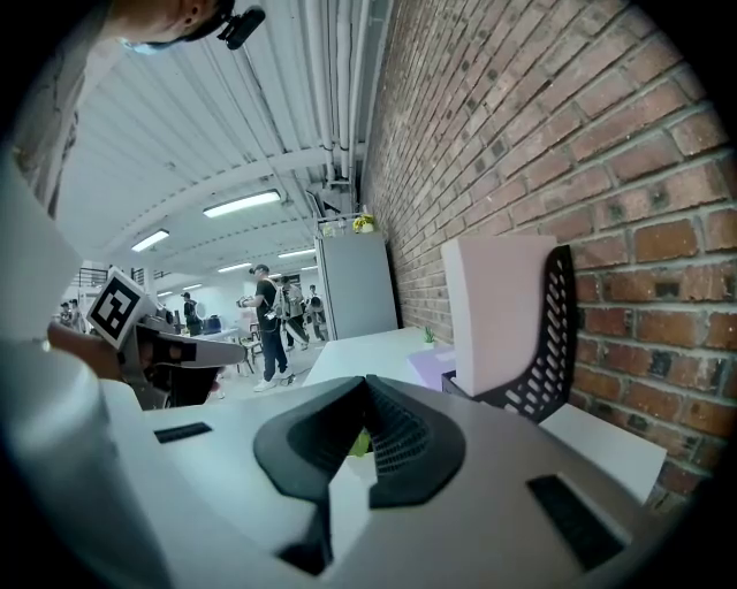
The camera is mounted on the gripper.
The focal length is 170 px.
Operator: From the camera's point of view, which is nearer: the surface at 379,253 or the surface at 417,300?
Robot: Of the two, the surface at 379,253 and the surface at 417,300, the one nearest the camera is the surface at 417,300.
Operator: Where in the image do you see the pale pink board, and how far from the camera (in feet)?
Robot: 495,312, 0.6 feet
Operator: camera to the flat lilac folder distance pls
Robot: The depth at the flat lilac folder is 1.5 feet.
